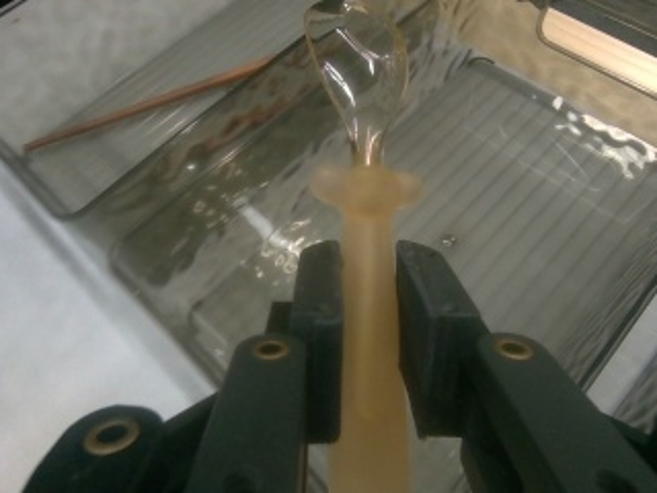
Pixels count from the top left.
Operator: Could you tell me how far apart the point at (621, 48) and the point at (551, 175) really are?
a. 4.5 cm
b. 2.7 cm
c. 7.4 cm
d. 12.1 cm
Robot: c
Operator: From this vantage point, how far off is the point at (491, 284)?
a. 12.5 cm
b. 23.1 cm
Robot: b
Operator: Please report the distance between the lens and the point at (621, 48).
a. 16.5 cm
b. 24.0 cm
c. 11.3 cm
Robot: b
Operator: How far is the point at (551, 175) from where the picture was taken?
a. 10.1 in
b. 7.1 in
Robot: a
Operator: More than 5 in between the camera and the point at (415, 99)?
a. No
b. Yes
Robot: b
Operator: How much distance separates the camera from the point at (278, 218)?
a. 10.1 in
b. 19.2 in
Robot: a
